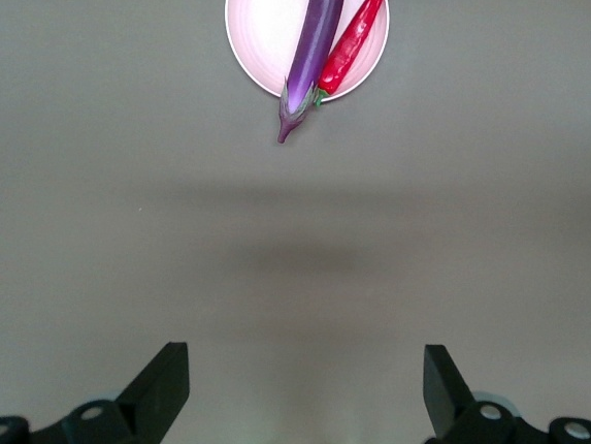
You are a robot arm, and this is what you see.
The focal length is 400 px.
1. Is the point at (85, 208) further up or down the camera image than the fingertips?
up
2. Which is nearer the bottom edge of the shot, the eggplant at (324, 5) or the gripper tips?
the gripper tips
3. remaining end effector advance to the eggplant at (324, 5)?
30.7 cm
